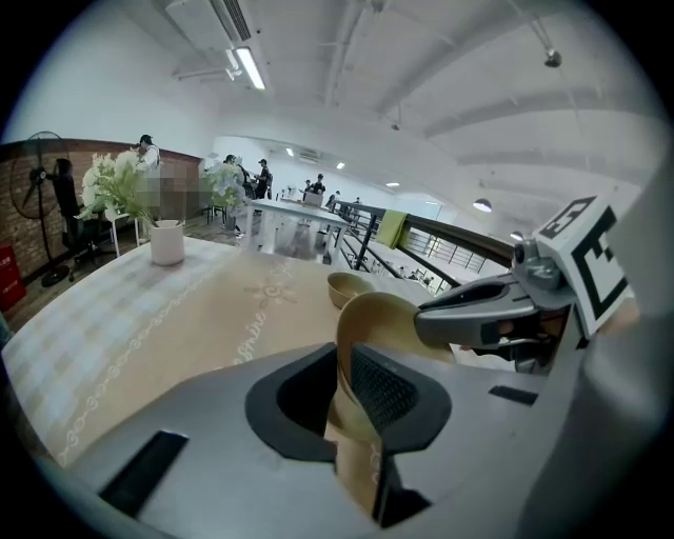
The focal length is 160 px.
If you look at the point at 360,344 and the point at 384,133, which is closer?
the point at 360,344

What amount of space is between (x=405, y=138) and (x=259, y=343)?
4626 millimetres

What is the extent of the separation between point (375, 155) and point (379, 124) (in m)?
0.75

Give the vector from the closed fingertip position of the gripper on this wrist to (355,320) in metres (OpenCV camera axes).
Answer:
(0.005, -0.007, 0.020)

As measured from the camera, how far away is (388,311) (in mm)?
143

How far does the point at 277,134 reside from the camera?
112.52 inches

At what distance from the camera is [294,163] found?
429.1cm

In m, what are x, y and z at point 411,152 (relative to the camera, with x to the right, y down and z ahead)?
(1.761, -2.836, 3.257)

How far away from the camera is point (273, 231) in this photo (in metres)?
3.21

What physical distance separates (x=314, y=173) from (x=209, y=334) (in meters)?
5.25

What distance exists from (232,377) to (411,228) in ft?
3.71

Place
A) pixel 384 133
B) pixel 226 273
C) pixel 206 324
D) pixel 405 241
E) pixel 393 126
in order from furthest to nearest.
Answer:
pixel 384 133 → pixel 393 126 → pixel 405 241 → pixel 226 273 → pixel 206 324

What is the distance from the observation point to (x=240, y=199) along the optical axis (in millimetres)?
325

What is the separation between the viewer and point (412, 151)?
3.24 meters

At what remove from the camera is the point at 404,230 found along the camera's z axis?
1.02m

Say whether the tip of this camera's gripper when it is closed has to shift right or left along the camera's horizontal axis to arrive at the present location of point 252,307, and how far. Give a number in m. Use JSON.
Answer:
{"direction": "left", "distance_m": 0.162}

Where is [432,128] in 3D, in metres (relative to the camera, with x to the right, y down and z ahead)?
(2.129, -3.182, 2.676)

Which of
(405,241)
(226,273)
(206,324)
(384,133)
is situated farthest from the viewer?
(384,133)

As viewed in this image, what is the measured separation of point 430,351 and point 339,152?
4150 mm

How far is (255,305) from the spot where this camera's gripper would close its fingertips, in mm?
219

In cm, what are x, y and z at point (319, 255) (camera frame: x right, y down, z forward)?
(-35.2, -17.8, 265.7)

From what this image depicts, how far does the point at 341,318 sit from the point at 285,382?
0.07 metres

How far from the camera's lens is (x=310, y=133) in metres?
2.94

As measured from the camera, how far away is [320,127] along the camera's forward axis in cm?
289.4

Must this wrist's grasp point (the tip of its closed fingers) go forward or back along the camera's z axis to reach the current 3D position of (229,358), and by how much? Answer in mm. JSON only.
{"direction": "forward", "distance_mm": 48}

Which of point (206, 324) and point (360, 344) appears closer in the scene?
point (360, 344)
